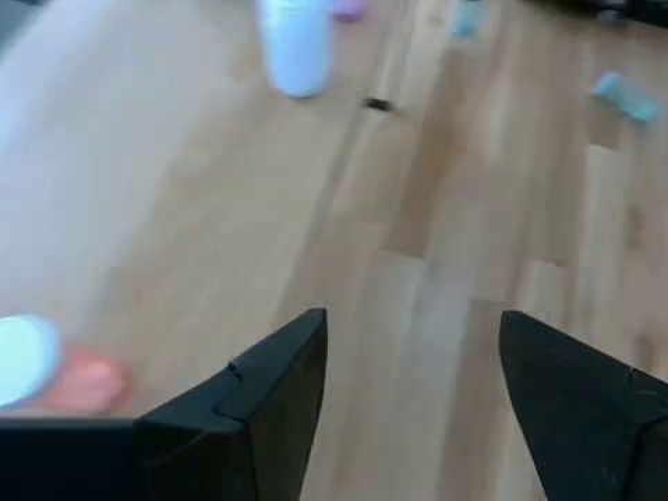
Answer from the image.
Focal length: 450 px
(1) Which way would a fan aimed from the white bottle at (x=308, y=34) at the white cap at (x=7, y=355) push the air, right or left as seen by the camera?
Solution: left
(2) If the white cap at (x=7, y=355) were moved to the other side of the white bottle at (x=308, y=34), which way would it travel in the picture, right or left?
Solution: right
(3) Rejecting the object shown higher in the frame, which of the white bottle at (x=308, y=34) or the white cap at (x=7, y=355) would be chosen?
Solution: the white cap
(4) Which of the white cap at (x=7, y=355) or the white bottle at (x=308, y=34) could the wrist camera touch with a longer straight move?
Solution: the white bottle
